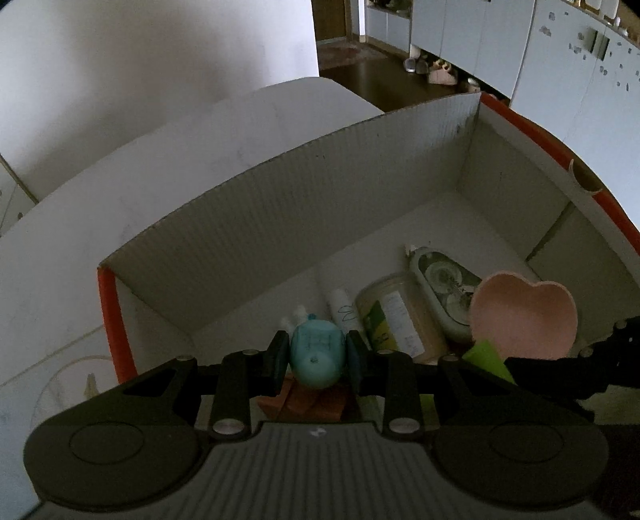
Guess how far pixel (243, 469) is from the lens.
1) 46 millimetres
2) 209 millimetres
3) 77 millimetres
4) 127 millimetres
1
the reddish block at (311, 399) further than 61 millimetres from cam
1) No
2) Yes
2
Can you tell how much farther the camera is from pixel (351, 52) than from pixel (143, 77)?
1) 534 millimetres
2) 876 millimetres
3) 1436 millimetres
3
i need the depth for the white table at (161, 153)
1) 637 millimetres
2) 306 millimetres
2
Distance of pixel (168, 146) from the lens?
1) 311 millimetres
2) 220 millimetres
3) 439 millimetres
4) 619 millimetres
1
